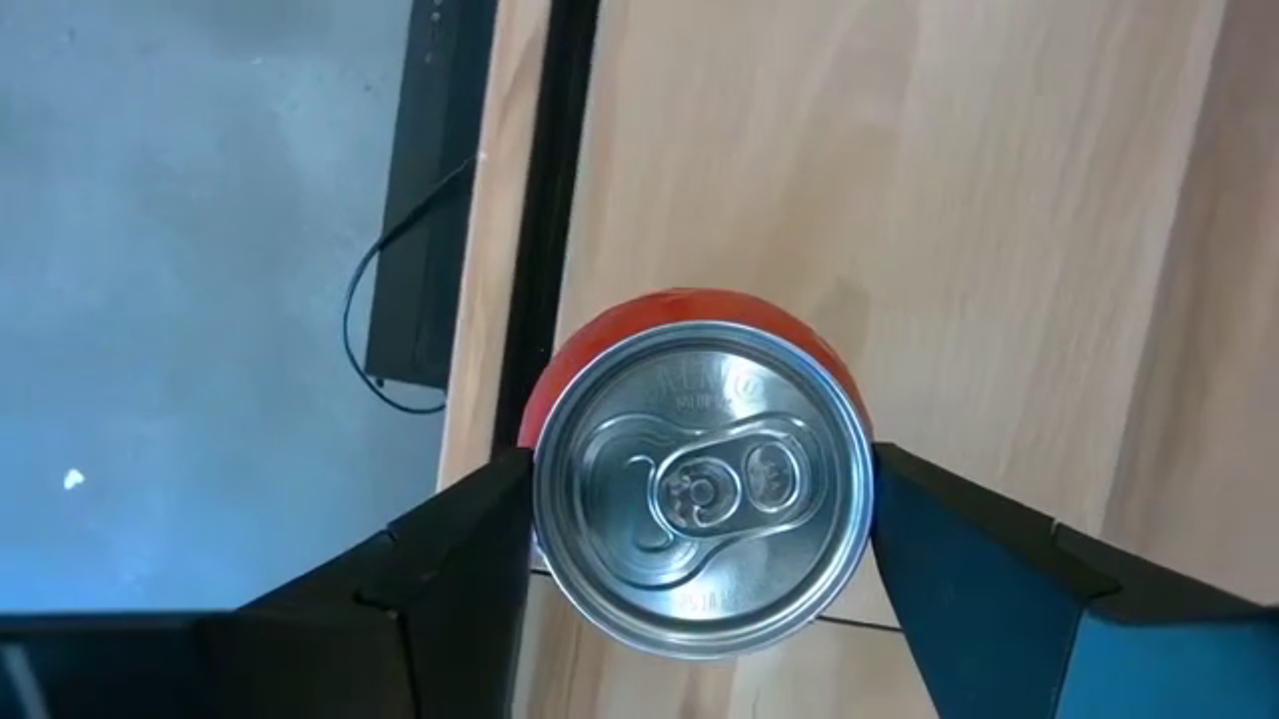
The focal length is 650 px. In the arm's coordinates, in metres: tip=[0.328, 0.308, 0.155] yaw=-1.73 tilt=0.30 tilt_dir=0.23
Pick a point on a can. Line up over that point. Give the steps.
Can: pixel (694, 430)
Where the gripper would land: (703, 477)
Offset right in the image ≈ -0.001 m
Offset up in the image ≈ 0.010 m
Image right, in the arm's axes = (cos(yaw), sin(yaw)) = (cos(-1.73), sin(-1.73)) = (-0.159, -0.987)
Image up, in the arm's axes = (-sin(yaw), cos(yaw)) = (0.987, -0.159)
Move = offset right × image right + offset up × image up = -0.001 × (-0.159, -0.987) + 0.010 × (0.987, -0.159) = (0.010, -0.001) m
Goal = tip + move = (0.328, 0.308) + (0.010, -0.001) = (0.338, 0.307) m
Length of the move = √(0.010² + (-0.001)²) = 0.010 m
Lined up to begin with (within 0.02 m)? 0.010 < 0.02, so yes
